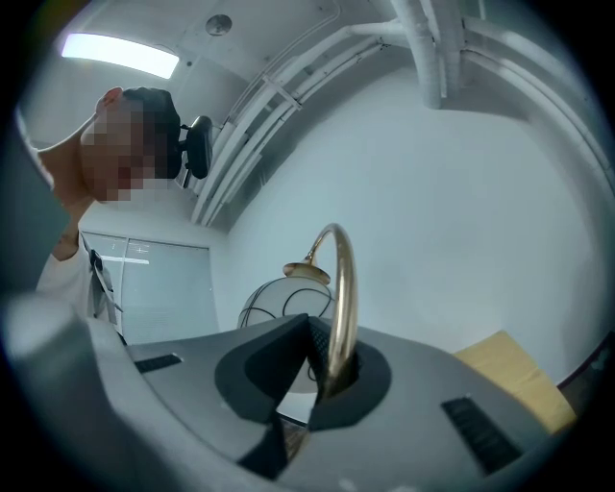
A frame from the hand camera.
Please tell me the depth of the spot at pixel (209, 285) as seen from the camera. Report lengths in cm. 180.7 centimeters
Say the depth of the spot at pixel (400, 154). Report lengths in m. 0.742 meters
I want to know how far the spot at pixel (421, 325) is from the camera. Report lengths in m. 0.585 meters
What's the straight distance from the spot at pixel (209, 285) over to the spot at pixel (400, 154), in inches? 101.2 inches
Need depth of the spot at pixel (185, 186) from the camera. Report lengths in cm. 157.4 centimeters
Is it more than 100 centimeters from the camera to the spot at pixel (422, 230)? no
